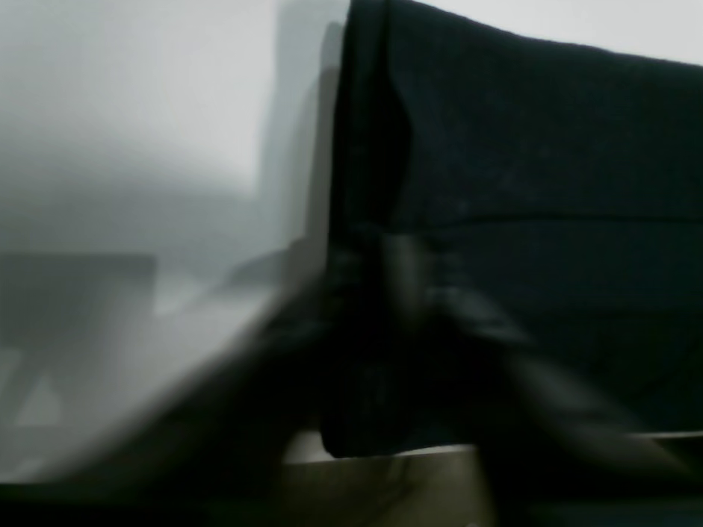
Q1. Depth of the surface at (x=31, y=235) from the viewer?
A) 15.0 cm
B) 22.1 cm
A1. A

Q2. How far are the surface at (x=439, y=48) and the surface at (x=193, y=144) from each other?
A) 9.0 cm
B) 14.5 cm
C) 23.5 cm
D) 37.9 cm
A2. A

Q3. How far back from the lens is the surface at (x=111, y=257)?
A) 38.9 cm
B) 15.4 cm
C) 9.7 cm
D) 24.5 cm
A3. B

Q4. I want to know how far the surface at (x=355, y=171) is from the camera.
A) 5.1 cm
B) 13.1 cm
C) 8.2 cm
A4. B

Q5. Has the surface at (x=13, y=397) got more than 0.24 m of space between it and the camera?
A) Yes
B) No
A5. B

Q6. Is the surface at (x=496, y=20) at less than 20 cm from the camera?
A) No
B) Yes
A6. B

